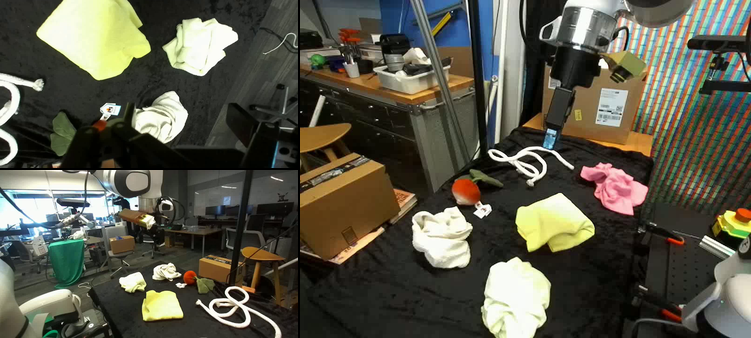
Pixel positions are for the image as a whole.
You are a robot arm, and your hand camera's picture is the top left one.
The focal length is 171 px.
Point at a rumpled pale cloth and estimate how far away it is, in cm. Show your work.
Location: (200, 46)
Endpoints: (179, 68), (216, 20)
Size in pixels = sqrt((216 - 179)**2 + (68 - 20)**2) = 61 px
True size ~ 13.7 cm
Depth = focal length * true size / size in pixels = 171 * 13.7 / 61 = 38.4 cm
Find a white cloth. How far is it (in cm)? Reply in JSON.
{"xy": [170, 112], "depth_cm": 46.3}
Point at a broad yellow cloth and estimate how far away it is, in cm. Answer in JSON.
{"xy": [93, 39], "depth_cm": 34.4}
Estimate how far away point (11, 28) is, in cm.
33.3
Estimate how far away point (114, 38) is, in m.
0.352
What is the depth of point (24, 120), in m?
0.421
